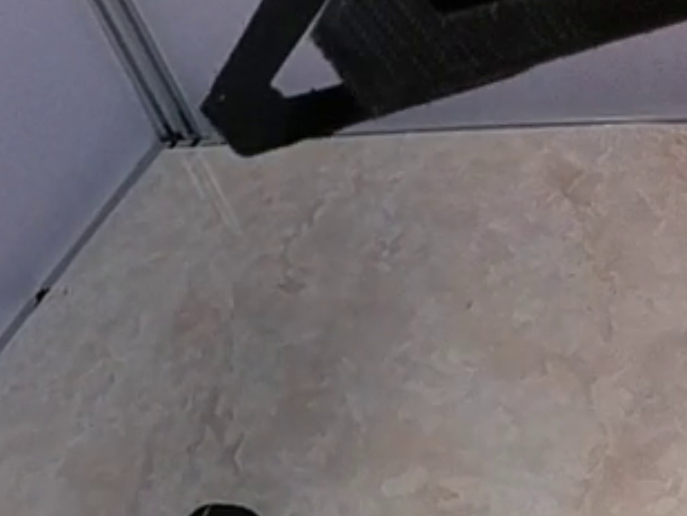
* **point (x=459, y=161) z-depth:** 0.59 m
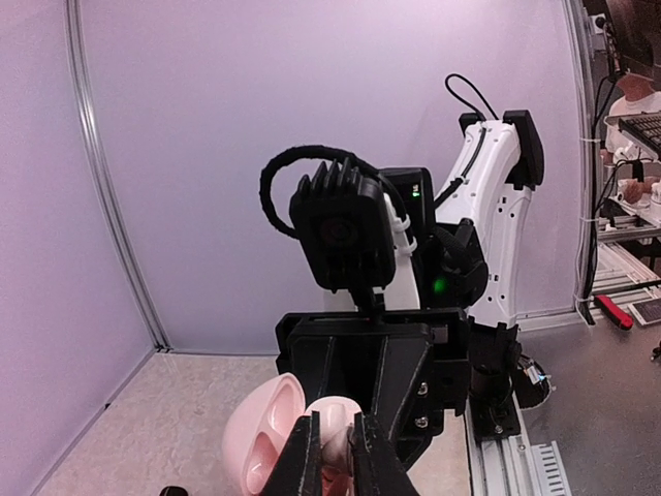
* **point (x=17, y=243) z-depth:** 0.51 m
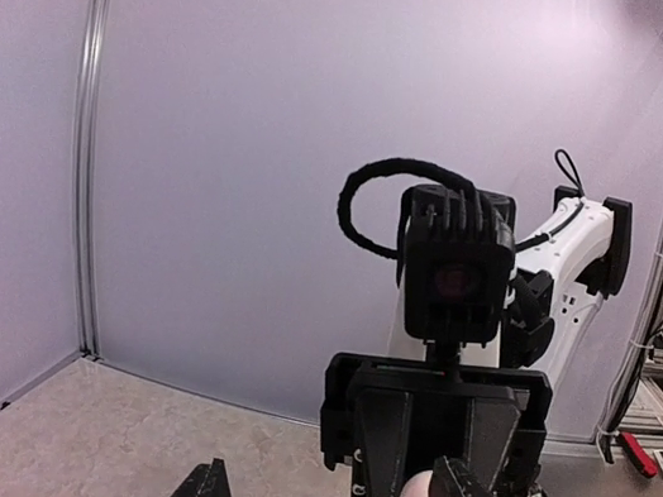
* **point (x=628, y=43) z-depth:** 0.54 m
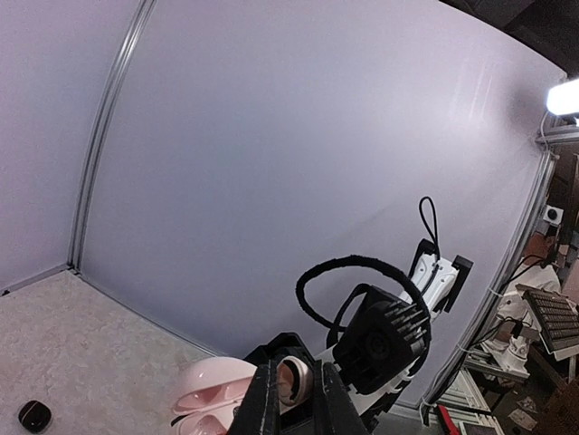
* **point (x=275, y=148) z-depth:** 0.65 m
